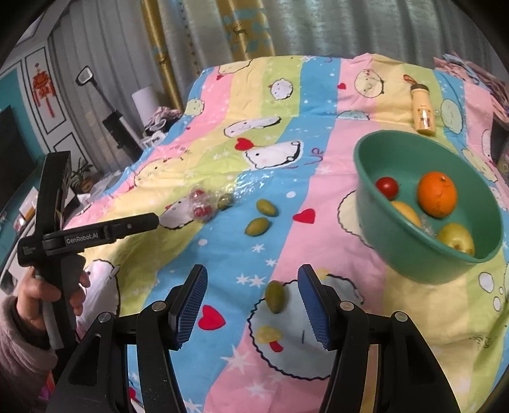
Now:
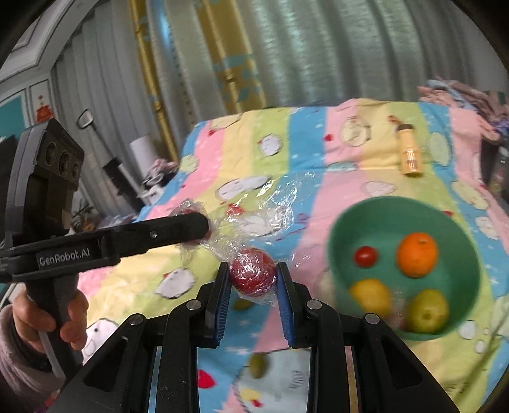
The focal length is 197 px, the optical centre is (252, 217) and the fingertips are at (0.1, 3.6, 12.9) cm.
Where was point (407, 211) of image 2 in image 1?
[427, 152]
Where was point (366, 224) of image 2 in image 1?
[386, 157]
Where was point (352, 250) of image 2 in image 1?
[374, 178]
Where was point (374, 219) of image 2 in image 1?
[394, 153]
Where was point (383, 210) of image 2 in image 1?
[404, 146]
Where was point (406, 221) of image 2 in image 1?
[425, 162]
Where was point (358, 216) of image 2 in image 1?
[378, 147]
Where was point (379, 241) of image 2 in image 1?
[399, 176]
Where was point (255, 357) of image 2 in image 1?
[272, 287]
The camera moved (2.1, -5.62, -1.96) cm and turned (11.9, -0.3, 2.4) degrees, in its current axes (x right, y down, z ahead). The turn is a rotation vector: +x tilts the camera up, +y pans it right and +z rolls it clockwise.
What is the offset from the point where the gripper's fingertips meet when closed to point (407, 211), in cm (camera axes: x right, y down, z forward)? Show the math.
Same point in image 1: (427, 152)
Lens distortion: too large to triangulate
Depth ~ 22.0 cm
Right of the camera ~ 22.4 cm
Down from the camera ~ -0.8 cm
Offset = (right, down, depth) - fingertips = (22.4, -0.8, 22.0) - (0.1, 3.6, 12.9) = (22.3, -4.4, 9.1) cm
Would the fingertips close on that exact spot? no
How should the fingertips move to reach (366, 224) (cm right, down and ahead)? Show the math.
Same point in image 1: (386, 157)
Lens distortion: too large to triangulate
Depth ~ 24.8 cm
Right of the camera ~ 16.3 cm
Down from the camera ~ 0.9 cm
Offset = (right, down, depth) - fingertips = (16.3, 0.9, 24.8) - (0.1, 3.6, 12.9) = (16.2, -2.7, 11.9) cm
Would the fingertips close on that exact spot? no
